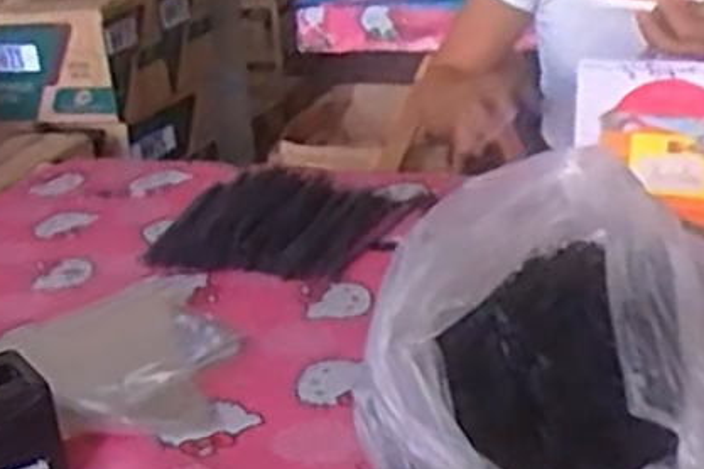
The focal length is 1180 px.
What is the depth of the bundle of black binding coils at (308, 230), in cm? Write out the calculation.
Endpoints: (146, 260), (433, 199)
Physical span ≈ 31.6 cm
Apparent span = √((433 - 146)² + (260 - 199)²) = 293 px
Distance = focal length · physical span / apparent span = 1180 · 31.6 / 293 = 127.3 cm
